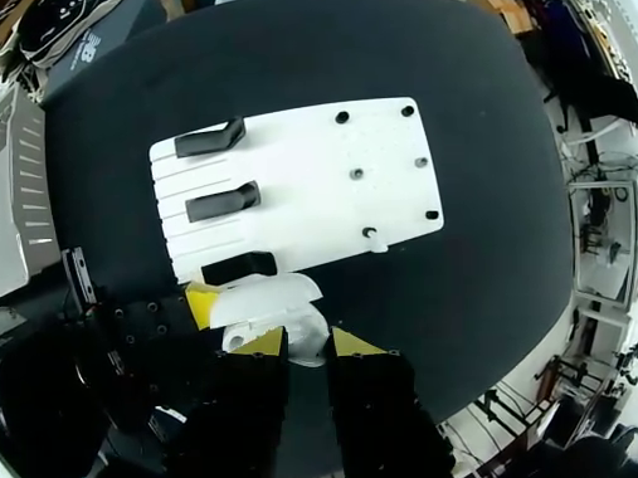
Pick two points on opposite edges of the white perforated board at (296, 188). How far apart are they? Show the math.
Real size: about 15.7 cm
Edge pixels: (281, 112), (311, 265)
Size in the image = sqrt((311 - 281)^2 + (265 - 112)^2) = 156 px
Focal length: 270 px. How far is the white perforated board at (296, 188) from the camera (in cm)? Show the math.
Depth = focal length * real size / size in the image = 270 * 15.7 / 156 = 27.2 cm
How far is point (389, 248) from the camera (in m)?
0.282
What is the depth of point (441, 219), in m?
0.285
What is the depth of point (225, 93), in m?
0.244
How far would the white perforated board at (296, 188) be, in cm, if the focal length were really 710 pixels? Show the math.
Depth = focal length * real size / size in the image = 710 * 15.7 / 156 = 71.5 cm
